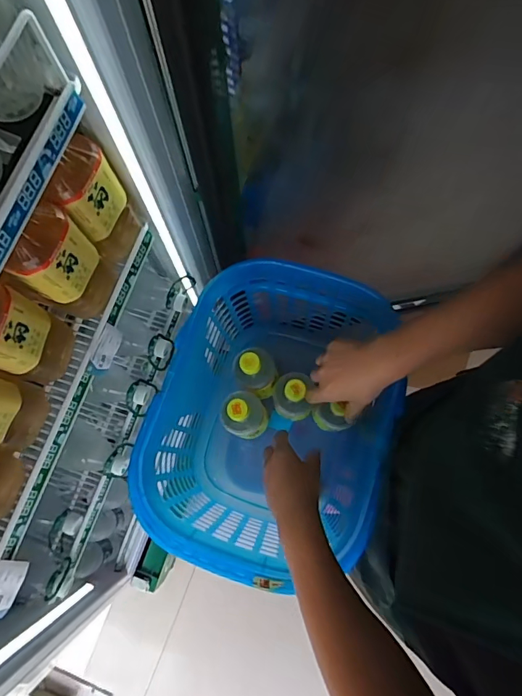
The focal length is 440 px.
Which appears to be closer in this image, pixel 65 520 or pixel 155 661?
pixel 65 520

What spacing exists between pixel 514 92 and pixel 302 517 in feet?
1.979

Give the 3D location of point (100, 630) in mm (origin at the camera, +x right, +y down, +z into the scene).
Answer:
(-459, 807, 1248)

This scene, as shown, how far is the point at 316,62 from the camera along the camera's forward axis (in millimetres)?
565

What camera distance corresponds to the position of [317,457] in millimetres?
569

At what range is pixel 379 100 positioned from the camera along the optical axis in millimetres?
608

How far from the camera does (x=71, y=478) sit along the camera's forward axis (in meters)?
0.789

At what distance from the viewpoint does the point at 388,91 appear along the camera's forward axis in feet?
1.951

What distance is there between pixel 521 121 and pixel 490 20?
16.4 centimetres

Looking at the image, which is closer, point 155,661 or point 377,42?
point 377,42

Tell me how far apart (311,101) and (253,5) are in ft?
0.969

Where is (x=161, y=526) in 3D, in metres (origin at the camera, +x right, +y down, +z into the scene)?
(-0.120, 0.216, 0.529)

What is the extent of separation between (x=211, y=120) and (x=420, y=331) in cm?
30.9

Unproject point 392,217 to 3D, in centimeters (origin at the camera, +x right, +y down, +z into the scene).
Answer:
(23.0, -22.8, 76.4)

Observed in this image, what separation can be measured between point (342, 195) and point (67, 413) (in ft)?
1.791

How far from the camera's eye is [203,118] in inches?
17.20

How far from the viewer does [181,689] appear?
122.8 centimetres

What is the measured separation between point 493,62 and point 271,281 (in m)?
0.389

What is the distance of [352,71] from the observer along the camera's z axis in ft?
1.886

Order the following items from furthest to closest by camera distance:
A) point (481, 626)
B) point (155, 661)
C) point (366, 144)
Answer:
1. point (155, 661)
2. point (366, 144)
3. point (481, 626)

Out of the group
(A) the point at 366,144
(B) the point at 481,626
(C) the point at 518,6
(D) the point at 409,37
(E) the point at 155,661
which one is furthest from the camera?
(E) the point at 155,661

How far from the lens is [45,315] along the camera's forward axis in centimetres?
49.1

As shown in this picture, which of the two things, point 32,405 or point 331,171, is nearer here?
point 32,405
